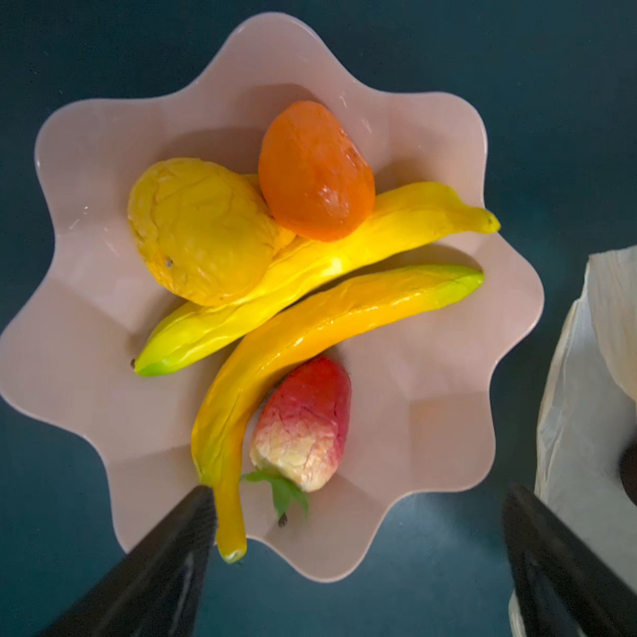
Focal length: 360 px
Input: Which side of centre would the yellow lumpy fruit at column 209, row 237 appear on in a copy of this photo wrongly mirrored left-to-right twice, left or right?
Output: Left.
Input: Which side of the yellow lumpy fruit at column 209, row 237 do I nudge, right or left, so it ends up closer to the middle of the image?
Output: Left.
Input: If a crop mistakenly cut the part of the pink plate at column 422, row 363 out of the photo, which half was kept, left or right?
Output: Left.
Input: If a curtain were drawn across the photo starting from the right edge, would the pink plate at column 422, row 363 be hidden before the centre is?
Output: Yes.
